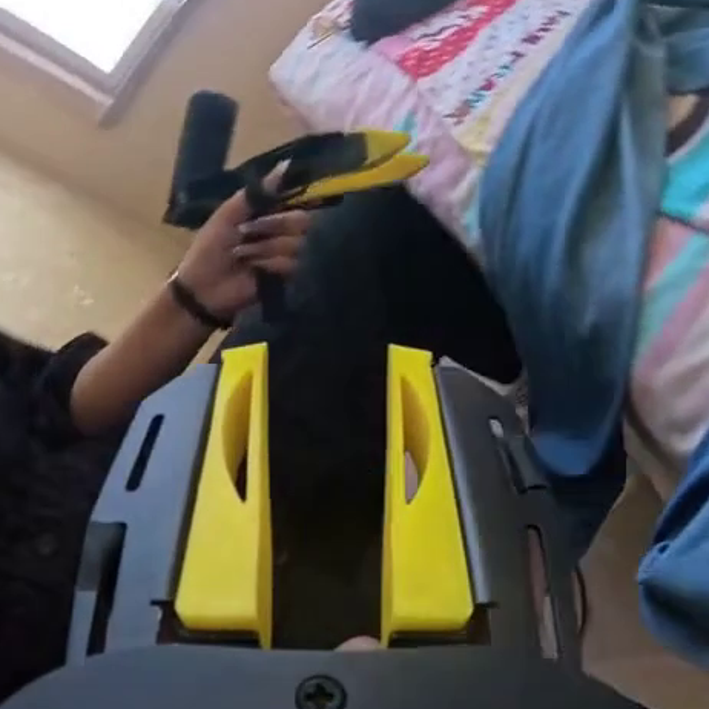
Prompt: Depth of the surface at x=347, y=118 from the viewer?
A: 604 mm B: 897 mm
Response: A: 604 mm

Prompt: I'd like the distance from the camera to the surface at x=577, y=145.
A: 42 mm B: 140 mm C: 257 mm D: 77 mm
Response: C: 257 mm

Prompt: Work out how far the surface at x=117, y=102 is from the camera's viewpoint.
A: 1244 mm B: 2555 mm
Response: A: 1244 mm

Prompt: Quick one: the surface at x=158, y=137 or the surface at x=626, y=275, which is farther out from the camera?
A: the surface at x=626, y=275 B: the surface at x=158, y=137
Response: B: the surface at x=158, y=137

